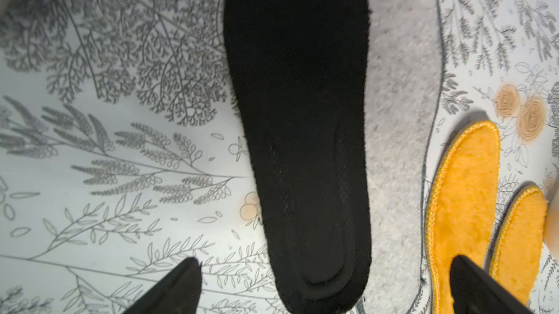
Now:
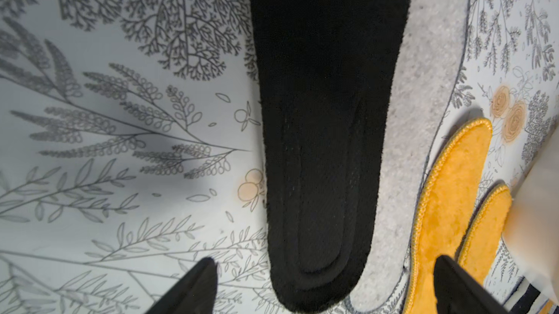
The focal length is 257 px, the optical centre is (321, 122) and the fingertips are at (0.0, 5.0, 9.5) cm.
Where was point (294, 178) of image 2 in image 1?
[286, 197]
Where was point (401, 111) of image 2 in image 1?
[384, 126]
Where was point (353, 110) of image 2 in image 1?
[333, 132]
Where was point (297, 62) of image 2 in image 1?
[273, 100]
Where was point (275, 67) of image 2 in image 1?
[254, 107]
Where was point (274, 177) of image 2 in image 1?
[266, 197]
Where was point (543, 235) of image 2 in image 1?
out of view
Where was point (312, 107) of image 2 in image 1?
[292, 134]
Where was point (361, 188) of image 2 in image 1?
[352, 201]
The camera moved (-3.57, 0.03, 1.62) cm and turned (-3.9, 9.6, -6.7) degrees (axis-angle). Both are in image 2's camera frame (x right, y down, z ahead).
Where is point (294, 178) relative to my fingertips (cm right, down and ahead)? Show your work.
In image 1: (286, 197)
Lens distortion: small
Corrected for the turn = (286, 197) rotated by (3.9, -9.6, 6.7) degrees = (234, 174)
Disparity in x = 234 - 294 = -60 px
Pixels from centre = 234 - 321 = -87 px
Depth = (focal length × move right - pixels from centre × move ahead) / disparity = (257 × (-3.57) - (-87) × 1.62) / (-60) = (-917.49 - (-140.94)) / (-60) = -776.55 / (-60) = 12.9 cm
Right of the camera ≈ -1.4 cm
Down from the camera ≈ 2.6 cm
From the fingertips = (right, down, depth) - fingertips = (-1.4, 2.6, 12.9) - (0.0, 5.0, 9.5) = (-1.4, -2.4, 3.4) cm
Between the fingers? no
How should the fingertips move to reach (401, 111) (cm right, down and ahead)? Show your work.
In image 1: (384, 126)
Lens distortion: small
Corrected for the turn = (384, 126) rotated by (3.9, -9.6, 6.7) degrees = (340, 113)
Disparity in x = 340 - 401 = -61 px
Pixels from centre = 340 - 321 = 19 px
Depth = (focal length × move right - pixels from centre × move ahead) / disparity = (257 × (-3.57) - 19 × 1.62) / (-61) = (-917.49 - 30.78) / (-61) = -948.27 / (-61) = 15.5 cm
Right of the camera = (x - centre x) × depth / focal length = (401 - 321) × 15.5 / 257 = 4.8 cm
Down from the camera = (y - centre y) × depth / focal length = (111 - 122) × 15.5 / 257 = -0.7 cm
From the fingertips = (right, down, depth) - fingertips = (4.8, -0.7, 15.5) - (0.0, 5.0, 9.5) = (4.8, -5.7, 6.0) cm
Between the fingers? no
